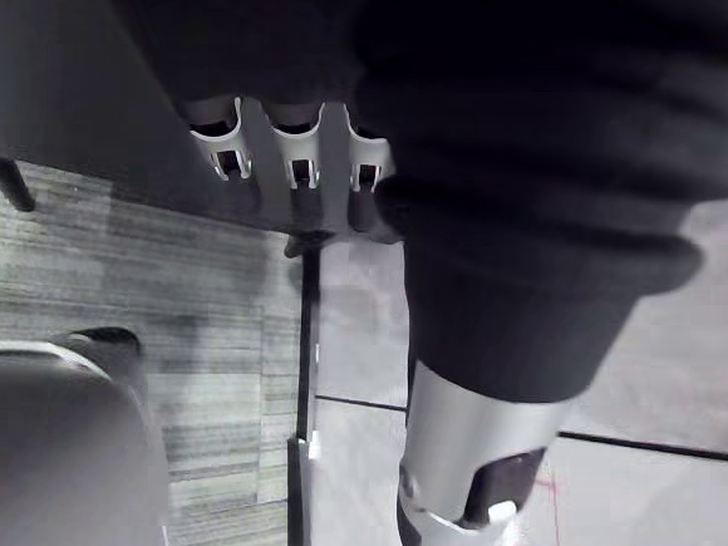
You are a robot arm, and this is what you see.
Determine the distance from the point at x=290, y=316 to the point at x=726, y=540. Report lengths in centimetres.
~57.7 centimetres

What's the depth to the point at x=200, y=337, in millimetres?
It's 593 millimetres away.

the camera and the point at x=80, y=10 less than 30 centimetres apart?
Yep

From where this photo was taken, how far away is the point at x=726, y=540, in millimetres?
196 millimetres or so.

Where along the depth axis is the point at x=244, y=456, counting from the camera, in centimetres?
Maybe 59.4 centimetres.

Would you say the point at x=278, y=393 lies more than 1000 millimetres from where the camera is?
Nope

